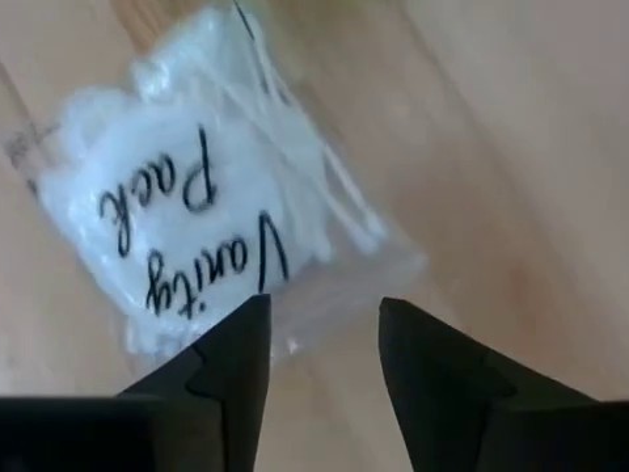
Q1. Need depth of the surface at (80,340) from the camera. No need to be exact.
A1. Around 5 inches

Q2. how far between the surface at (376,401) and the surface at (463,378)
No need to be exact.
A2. Around 3 inches

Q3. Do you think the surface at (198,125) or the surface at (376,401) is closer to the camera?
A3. The surface at (198,125)

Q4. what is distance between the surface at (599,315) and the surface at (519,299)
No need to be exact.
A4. Around 1 inch

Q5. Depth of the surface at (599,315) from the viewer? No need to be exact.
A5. Around 5 inches

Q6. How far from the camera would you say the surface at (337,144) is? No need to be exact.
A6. Around 5 inches

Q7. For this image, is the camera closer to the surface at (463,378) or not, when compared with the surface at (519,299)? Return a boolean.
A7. True

